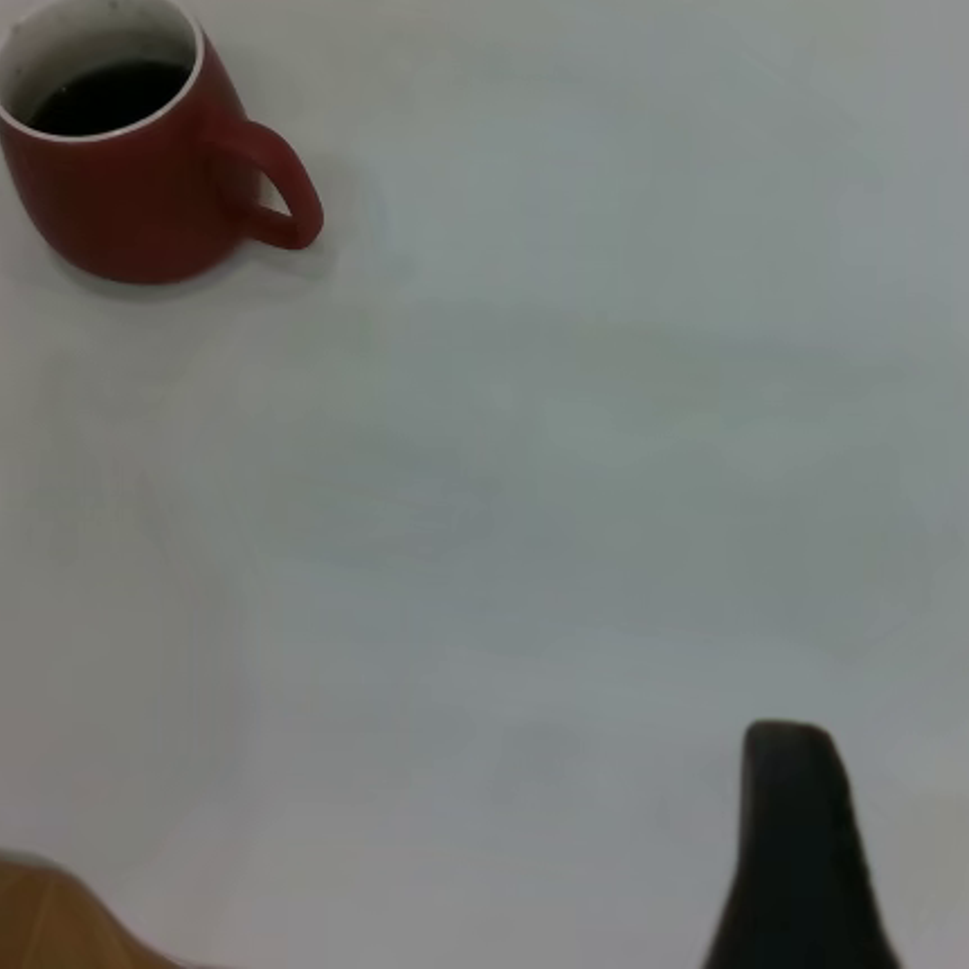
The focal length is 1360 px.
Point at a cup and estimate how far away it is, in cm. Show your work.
Location: (115, 174)
Endpoints: (36, 229), (230, 83)
Size in pixels = √((230 - 36)² + (229 - 83)²) = 243 px
Physical size ≈ 9.6 cm
Depth = focal length · physical size / size in pixels = 1360 · 9.6 / 243 = 53.7 cm
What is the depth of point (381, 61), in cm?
62.8
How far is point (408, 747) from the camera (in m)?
0.472
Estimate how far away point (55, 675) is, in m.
0.483
